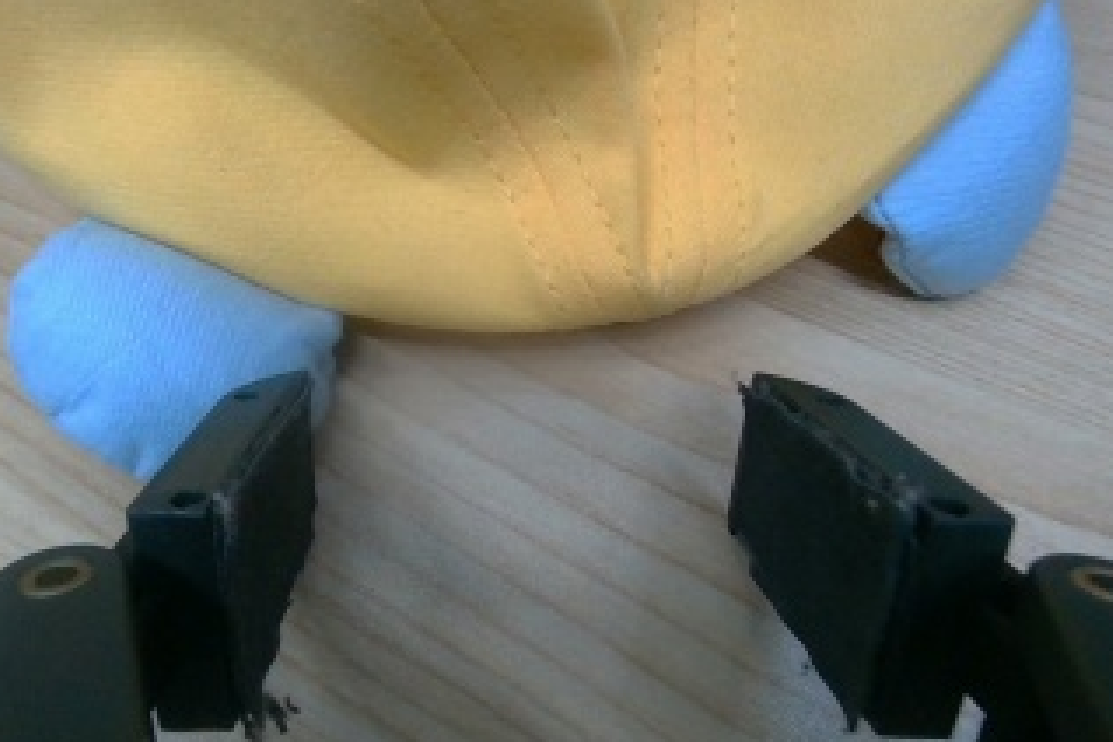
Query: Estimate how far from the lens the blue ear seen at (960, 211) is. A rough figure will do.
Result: Approx. 4 inches.
